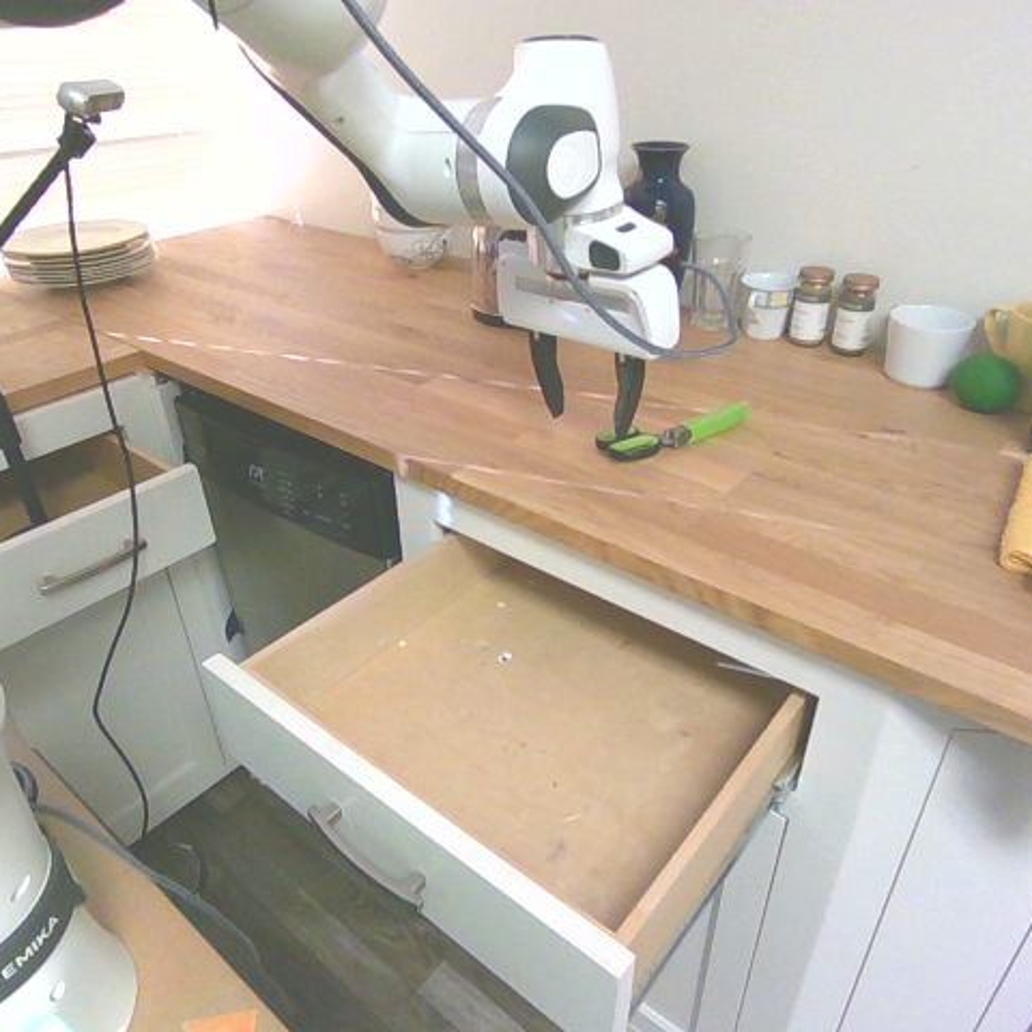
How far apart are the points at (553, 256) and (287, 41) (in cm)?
31.6
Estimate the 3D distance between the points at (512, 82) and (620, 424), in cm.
31.7
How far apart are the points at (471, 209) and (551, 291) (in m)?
0.161
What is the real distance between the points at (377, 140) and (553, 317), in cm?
23.5
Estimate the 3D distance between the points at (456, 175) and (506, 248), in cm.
19.4
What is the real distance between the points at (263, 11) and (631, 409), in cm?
47.4
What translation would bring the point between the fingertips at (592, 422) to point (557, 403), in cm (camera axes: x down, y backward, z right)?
-2.2, -1.4, -3.5
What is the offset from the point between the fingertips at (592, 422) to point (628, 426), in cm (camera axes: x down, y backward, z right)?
0.8, 3.6, 3.2
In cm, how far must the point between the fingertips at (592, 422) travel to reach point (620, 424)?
5.0
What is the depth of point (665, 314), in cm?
70.9
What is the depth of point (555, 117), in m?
0.597
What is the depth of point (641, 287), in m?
0.689
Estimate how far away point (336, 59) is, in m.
0.466
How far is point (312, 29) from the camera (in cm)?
43.7
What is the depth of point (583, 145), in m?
0.621
